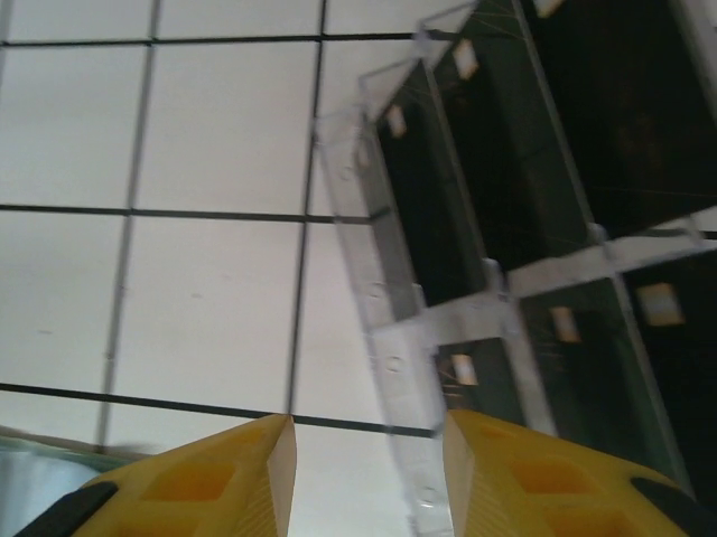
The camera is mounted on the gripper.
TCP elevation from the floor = 12.1 cm
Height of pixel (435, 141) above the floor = 5.2 cm
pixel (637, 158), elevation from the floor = 9.6 cm
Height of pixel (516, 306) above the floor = 6.1 cm
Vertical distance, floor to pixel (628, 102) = 9.8 cm
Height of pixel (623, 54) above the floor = 10.1 cm
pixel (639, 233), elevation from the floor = 9.3 cm
